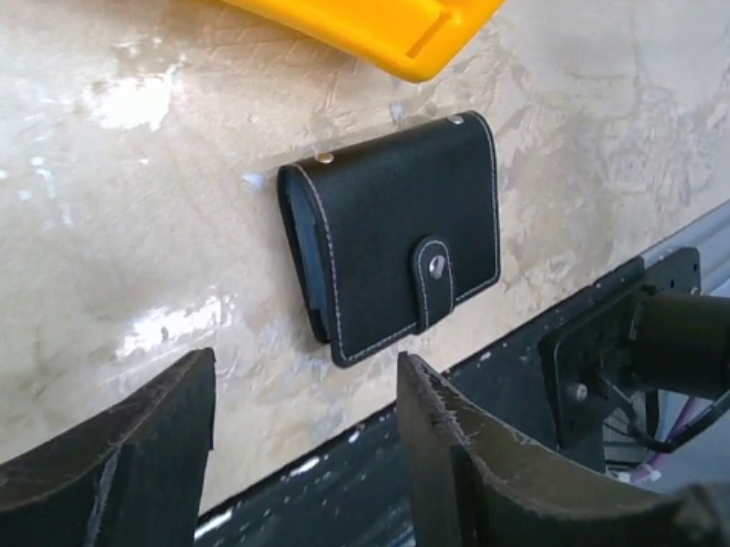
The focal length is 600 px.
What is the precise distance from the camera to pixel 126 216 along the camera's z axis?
7.08 inches

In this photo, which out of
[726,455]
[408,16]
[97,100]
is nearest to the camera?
[97,100]

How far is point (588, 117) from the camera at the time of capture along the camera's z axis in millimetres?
354

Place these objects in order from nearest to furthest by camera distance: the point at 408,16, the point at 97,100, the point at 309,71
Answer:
the point at 97,100 < the point at 408,16 < the point at 309,71

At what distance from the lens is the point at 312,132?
224 mm

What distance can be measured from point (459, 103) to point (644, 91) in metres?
0.191

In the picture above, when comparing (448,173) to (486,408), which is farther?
(486,408)

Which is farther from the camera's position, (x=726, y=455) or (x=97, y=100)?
(x=726, y=455)

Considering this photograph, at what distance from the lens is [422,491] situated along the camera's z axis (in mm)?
107

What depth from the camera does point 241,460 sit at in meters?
0.216

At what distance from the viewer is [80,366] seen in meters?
0.174

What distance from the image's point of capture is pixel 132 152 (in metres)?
0.179

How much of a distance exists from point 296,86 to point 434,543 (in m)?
0.169

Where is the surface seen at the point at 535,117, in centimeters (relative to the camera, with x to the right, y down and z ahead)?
(9.0, -8.3, 31.9)

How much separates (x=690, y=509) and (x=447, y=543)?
0.057m

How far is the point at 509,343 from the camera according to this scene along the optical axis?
12.52 inches

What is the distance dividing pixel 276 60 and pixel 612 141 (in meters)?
0.249

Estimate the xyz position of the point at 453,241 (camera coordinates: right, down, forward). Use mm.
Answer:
(37, -14, 253)

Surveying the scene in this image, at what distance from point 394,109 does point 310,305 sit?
0.299 feet

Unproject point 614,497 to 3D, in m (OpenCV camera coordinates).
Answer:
(0.027, 0.024, 0.066)

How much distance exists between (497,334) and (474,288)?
5.4cm

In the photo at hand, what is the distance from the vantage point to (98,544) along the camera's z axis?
2.82 inches

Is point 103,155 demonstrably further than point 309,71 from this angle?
No
